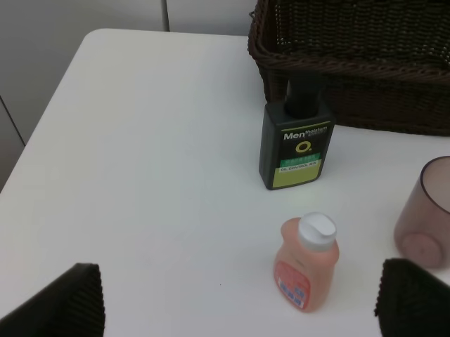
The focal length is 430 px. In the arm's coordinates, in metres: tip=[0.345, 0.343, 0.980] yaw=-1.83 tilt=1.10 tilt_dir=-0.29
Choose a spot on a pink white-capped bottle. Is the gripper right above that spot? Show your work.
Pink white-capped bottle: pixel (306, 266)
Where the gripper would land: below the image
Error right in the image ≈ 0.081 m
Error up in the image ≈ 0.123 m
Image right, in the arm's axes = (cos(yaw), sin(yaw)) = (cos(-1.83), sin(-1.83)) = (-0.256, -0.967)
Image up, in the arm's axes = (-sin(yaw), cos(yaw)) = (0.967, -0.256)
Move = error right × image right + error up × image up = 0.081 × (-0.256, -0.967) + 0.123 × (0.967, -0.256) = (0.098, -0.110) m
Goal = tip + move = (0.345, 0.343) + (0.098, -0.110) = (0.443, 0.233) m
Distance to move = √(0.098² + (-0.110)²) = 0.147 m
Lined up (within 0.02 m)? 0.147 ≥ 0.02, so no
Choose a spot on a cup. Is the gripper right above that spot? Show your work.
Cup: pixel (425, 218)
Where the gripper would land: below the image
Error right in the image ≈ 0.198 m
Error up in the image ≈ 0.169 m
Image right, in the arm's axes = (cos(yaw), sin(yaw)) = (cos(-1.83), sin(-1.83)) = (-0.256, -0.967)
Image up, in the arm's axes = (-sin(yaw), cos(yaw)) = (0.967, -0.256)
Move = error right × image right + error up × image up = 0.198 × (-0.256, -0.967) + 0.169 × (0.967, -0.256) = (0.113, -0.235) m
Goal = tip + move = (0.345, 0.343) + (0.113, -0.235) = (0.458, 0.108) m
Distance to move = √(0.113² + (-0.235)²) = 0.261 m
Lined up (within 0.02 m)? 0.261 ≥ 0.02, so no
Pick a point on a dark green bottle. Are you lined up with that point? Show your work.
Dark green bottle: pixel (295, 147)
Where the gripper would land: below the image
Error right in the image ≈ 0.089 m
Error up in the image ≈ 0.271 m
Image right, in the arm's axes = (cos(yaw), sin(yaw)) = (cos(-1.83), sin(-1.83)) = (-0.256, -0.967)
Image up, in the arm's axes = (-sin(yaw), cos(yaw)) = (0.967, -0.256)
Move = error right × image right + error up × image up = 0.089 × (-0.256, -0.967) + 0.271 × (0.967, -0.256) = (0.239, -0.155) m
Goal = tip + move = (0.345, 0.343) + (0.239, -0.155) = (0.584, 0.188) m
Distance to move = √(0.239² + (-0.155)²) = 0.285 m
Lined up (within 0.02 m)? 0.285 ≥ 0.02, so no
